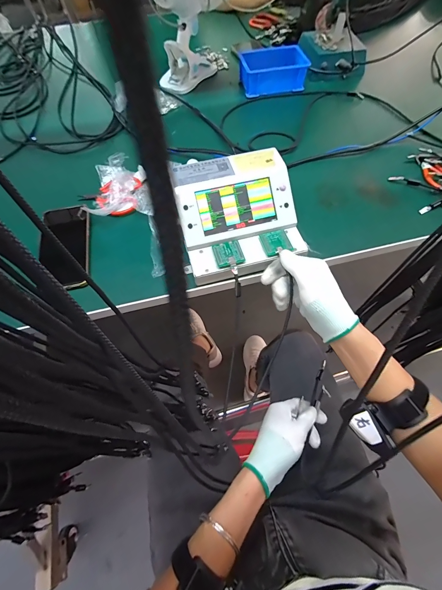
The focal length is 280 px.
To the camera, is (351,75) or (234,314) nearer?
(351,75)

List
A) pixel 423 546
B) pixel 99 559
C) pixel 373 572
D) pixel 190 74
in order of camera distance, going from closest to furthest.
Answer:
pixel 373 572 → pixel 423 546 → pixel 190 74 → pixel 99 559

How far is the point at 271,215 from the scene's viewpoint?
0.41 metres

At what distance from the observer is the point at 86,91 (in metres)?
0.64

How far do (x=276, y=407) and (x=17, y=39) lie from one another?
1.14m

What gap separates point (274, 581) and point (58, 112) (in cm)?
89.3

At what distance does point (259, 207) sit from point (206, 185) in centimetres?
8.2

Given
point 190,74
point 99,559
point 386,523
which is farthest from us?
point 99,559

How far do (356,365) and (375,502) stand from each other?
0.24m

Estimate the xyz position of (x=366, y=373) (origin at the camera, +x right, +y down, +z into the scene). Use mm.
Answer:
(177, 95, 335)

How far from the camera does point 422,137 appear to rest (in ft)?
1.75

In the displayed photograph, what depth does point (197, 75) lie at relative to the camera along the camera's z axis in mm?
659

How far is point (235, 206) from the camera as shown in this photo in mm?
399

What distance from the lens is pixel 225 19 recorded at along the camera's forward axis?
2.592ft

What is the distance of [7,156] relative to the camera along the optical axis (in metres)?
0.54

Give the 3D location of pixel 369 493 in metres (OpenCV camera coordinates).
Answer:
(0.219, 0.293, 0.407)

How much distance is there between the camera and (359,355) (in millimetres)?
333

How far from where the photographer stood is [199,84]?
676 millimetres

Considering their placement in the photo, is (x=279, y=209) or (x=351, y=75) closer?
(x=279, y=209)

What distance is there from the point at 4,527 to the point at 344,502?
0.51 m

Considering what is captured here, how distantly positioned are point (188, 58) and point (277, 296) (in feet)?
2.02

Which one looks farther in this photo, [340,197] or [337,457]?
[340,197]

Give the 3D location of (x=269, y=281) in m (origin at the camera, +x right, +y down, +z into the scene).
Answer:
(0.065, -0.018, 0.373)
